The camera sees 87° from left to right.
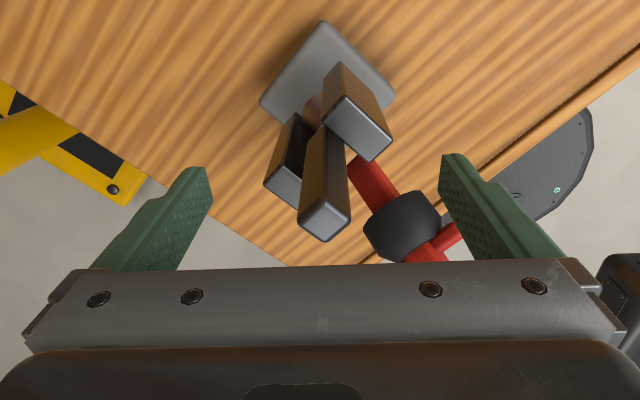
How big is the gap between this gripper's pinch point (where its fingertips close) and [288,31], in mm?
309

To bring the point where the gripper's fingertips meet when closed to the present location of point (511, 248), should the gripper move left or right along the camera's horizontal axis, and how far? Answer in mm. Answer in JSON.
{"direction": "right", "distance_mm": 54}

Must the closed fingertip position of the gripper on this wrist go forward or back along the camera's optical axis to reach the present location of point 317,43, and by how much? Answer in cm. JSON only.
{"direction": "forward", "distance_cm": 19.8}

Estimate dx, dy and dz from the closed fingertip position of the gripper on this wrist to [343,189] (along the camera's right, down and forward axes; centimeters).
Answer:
(1.3, 0.4, 4.1)

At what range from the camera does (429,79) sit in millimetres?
429

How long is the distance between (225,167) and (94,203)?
125.0cm

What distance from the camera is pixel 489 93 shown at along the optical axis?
436mm

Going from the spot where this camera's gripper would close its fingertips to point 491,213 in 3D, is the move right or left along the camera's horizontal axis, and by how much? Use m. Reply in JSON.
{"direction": "right", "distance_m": 0.056}

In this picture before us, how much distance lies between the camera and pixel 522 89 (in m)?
0.432

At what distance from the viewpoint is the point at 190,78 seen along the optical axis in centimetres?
43.5

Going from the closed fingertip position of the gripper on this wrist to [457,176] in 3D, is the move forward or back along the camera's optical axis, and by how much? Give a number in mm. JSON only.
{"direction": "back", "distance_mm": 27}

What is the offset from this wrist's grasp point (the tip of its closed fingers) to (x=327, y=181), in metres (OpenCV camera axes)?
(0.003, 0.000, 0.033)

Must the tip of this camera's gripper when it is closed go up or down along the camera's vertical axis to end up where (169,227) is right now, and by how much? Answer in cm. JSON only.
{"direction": "down", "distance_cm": 2.0}

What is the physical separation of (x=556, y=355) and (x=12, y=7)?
1.914ft

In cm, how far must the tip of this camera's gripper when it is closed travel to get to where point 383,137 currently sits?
9.2

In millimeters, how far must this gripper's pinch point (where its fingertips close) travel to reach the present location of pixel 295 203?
107

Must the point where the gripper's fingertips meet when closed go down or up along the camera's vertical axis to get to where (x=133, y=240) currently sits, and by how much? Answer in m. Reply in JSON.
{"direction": "down", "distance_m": 0.024}

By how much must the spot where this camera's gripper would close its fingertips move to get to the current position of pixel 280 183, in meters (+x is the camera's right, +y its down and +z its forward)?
(-0.031, -0.002, 0.095)

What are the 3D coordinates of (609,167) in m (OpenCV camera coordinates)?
(1.113, -0.125, 1.296)

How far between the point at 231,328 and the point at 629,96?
157.9 cm
